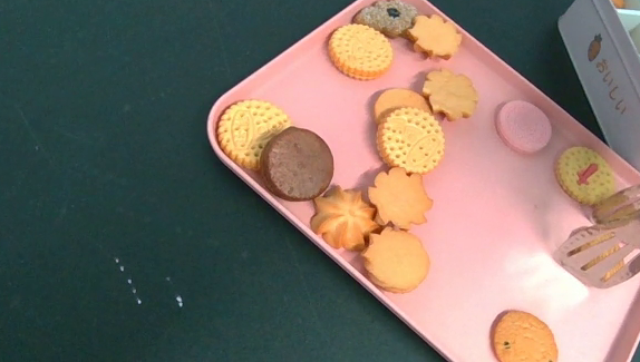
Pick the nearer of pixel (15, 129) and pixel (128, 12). Pixel (15, 129).
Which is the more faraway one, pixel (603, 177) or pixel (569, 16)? Pixel (569, 16).
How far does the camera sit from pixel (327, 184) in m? 0.295 m.
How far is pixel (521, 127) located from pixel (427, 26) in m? 0.107 m.
